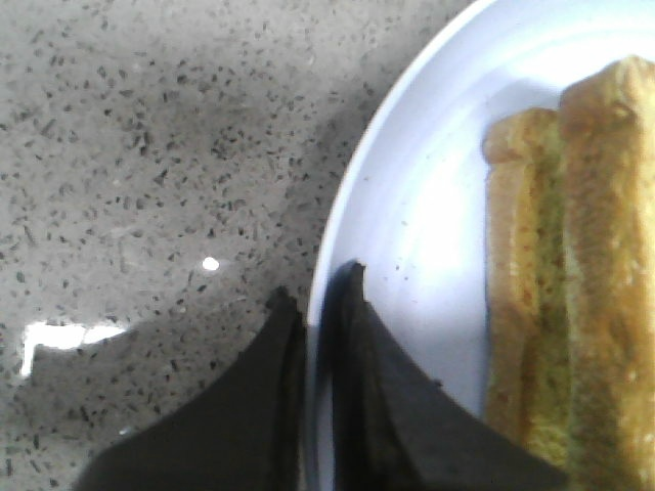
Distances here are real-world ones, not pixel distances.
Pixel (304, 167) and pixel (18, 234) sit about 7.4cm from each other.
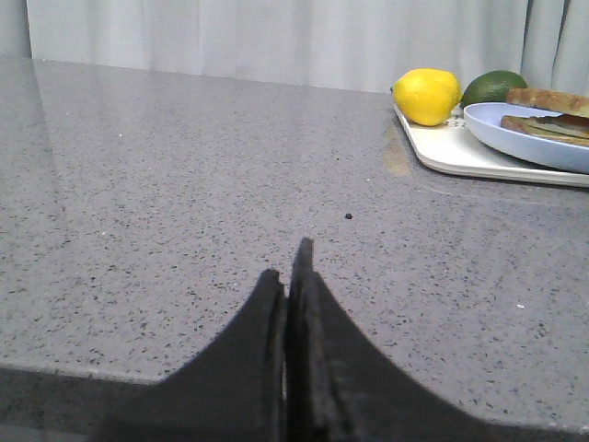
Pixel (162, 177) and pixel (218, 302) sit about 17.4cm from each other.
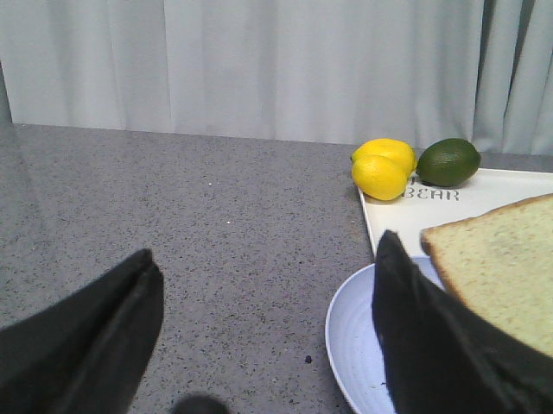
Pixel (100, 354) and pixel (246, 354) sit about 29.0cm from each other.
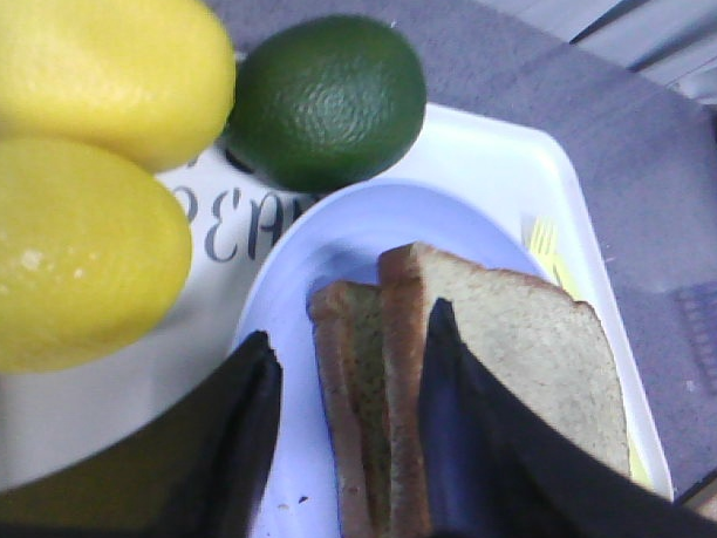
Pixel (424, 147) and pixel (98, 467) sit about 28.2cm from each other.
